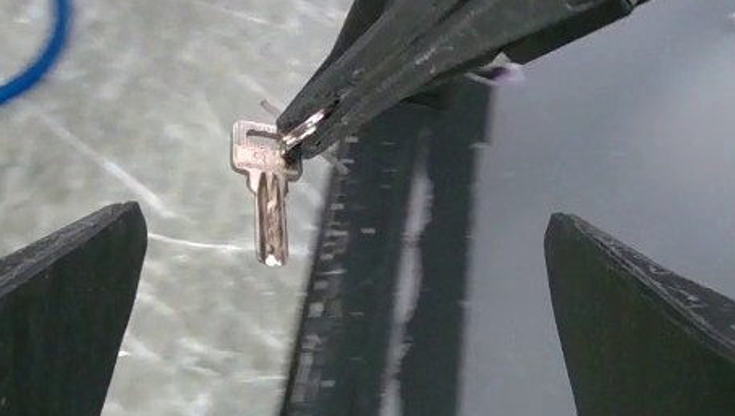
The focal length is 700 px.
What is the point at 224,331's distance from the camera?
0.474 meters

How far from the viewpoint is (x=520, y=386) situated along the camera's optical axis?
0.536 metres

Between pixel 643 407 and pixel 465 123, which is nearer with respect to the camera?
pixel 643 407

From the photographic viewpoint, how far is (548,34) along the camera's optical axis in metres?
0.209

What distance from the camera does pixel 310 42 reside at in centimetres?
59.1

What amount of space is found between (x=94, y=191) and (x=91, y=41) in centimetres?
12.3

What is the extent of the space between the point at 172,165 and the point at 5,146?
110 mm

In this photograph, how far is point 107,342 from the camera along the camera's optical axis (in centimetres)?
13.4

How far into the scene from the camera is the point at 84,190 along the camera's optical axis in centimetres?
47.5

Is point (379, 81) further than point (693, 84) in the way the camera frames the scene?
No

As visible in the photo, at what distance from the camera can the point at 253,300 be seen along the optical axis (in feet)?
1.608

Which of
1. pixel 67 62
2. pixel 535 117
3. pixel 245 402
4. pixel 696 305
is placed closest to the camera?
pixel 696 305

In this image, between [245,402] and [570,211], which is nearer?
[245,402]

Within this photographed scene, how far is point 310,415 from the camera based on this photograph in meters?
0.474

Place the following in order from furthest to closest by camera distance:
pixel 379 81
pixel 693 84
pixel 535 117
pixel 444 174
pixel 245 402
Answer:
pixel 693 84, pixel 535 117, pixel 444 174, pixel 245 402, pixel 379 81

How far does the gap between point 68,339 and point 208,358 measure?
36.0 cm

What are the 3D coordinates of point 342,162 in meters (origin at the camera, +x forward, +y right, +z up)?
(0.555, -0.020, 0.037)

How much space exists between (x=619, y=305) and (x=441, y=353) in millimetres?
423

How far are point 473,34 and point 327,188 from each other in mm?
386

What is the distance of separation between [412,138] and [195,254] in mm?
206

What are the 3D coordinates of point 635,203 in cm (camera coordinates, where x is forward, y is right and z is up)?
(65.5, 25.1, 0.6)

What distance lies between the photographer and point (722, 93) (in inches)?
30.34

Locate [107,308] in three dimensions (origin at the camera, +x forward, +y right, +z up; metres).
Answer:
(0.133, -0.048, -0.018)
